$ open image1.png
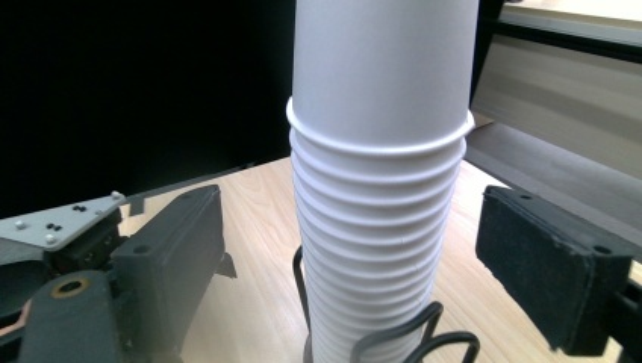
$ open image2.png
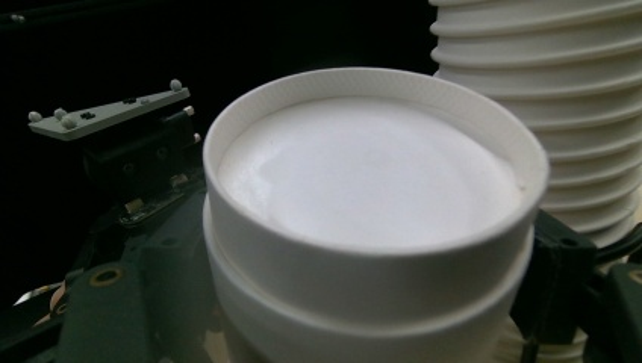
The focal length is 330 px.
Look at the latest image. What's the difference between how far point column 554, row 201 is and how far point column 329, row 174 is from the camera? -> 6.3 cm
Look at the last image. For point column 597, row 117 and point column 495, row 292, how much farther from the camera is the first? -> 5.7 cm
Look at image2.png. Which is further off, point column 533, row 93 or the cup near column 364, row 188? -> Point column 533, row 93
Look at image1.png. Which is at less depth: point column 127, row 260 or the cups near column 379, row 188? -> Point column 127, row 260
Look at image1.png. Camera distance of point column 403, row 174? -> 13.6 cm
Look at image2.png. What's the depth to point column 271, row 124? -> 8.7 cm
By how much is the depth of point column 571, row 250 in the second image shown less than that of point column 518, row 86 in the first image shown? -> 135.8 cm
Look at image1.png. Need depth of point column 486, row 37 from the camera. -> 117.5 cm
